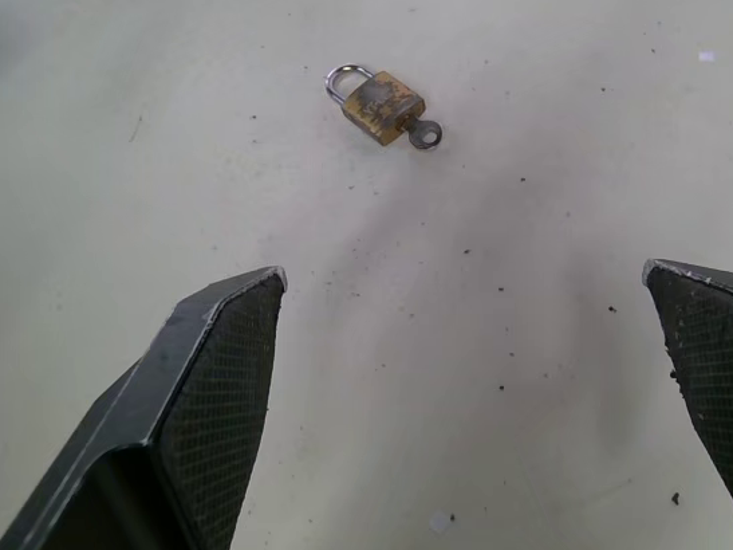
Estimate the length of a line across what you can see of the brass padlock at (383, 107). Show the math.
Physical size ~ 2.1 cm
Edge pixels: (365, 132), (403, 83)
Size in the image = sqrt((403 - 365)**2 + (132 - 83)**2) = 62 px
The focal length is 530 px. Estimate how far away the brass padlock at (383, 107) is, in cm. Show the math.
Depth = focal length * physical size / size in the image = 530 * 2.1 / 62 = 18.0 cm
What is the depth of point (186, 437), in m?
0.061
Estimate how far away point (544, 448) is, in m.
0.125
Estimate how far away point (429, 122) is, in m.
0.172
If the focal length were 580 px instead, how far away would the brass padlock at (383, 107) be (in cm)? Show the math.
Depth = focal length * physical size / size in the image = 580 * 2.1 / 62 = 19.6 cm
